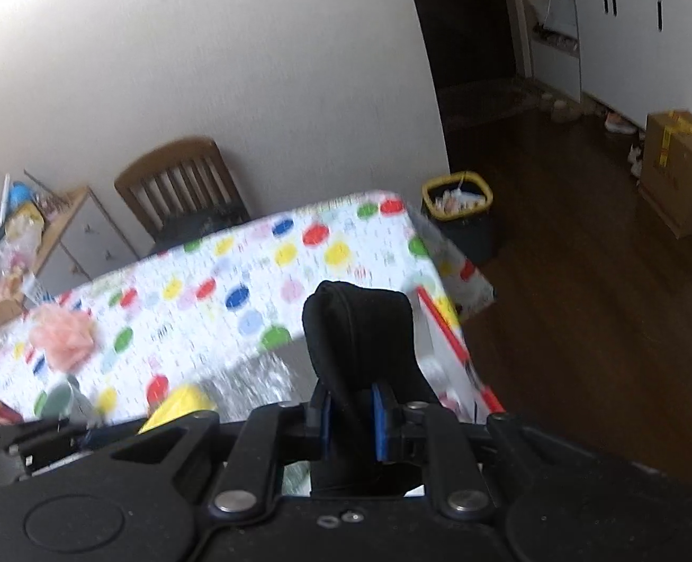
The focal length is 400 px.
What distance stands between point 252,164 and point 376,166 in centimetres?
42.2

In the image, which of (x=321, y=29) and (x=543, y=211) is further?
(x=543, y=211)

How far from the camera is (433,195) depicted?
53.53 inches

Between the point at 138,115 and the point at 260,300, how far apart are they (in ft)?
3.152

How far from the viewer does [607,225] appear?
1.343 meters

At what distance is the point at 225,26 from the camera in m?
0.938

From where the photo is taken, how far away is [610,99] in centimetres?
163.0

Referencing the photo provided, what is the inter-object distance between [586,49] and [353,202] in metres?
2.038

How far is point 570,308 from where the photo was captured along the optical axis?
1.156 meters

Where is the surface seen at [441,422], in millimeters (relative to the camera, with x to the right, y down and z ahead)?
(25, 36, 96)

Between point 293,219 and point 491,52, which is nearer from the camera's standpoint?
point 293,219

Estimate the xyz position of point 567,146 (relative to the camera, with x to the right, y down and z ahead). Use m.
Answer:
(1.179, -0.733, 1.787)

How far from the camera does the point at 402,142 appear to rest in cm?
127.7

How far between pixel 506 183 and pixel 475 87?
122.6 centimetres

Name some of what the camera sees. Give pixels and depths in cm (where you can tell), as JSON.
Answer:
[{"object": "pink puff", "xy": [62, 340], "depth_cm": 51.7}, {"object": "green cup", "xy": [66, 401]}]

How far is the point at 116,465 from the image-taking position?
0.206 feet

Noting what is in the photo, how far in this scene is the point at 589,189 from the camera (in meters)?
1.514

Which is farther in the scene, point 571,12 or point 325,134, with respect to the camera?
point 571,12
